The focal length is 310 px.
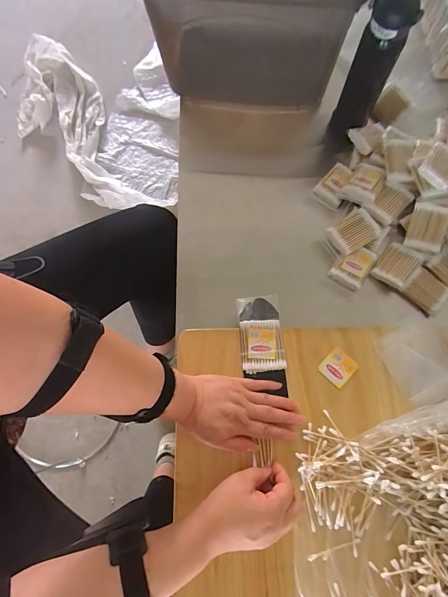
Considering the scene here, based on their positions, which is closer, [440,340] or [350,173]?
[440,340]

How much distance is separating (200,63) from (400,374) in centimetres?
68.7

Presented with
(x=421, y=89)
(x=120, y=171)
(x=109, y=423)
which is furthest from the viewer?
(x=120, y=171)

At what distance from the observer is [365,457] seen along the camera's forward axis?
0.393m

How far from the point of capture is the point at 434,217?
503 millimetres

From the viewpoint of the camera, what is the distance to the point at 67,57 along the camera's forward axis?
4.005 ft

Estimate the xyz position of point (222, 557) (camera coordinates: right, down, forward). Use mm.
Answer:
(-1, 331, 386)

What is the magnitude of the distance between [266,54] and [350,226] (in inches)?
13.94

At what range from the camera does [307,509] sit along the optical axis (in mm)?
393

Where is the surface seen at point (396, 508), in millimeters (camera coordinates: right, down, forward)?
(220, 268, 379)

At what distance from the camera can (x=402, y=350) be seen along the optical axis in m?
0.437

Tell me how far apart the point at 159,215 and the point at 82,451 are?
70.7 cm

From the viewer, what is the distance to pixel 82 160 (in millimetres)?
1112

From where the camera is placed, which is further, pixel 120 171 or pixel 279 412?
pixel 120 171

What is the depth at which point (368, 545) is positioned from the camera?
1.230ft

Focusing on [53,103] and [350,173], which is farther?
[53,103]

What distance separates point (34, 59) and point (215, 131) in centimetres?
99.3

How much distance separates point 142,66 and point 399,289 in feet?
4.207

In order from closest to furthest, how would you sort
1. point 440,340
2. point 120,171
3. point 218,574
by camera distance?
1. point 218,574
2. point 440,340
3. point 120,171

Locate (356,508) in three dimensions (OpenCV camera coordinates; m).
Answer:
(0.171, 0.272, 0.388)

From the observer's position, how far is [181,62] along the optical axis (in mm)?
663

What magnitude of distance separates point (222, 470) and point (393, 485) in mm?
217

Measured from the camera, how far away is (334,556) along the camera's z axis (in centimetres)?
37.5
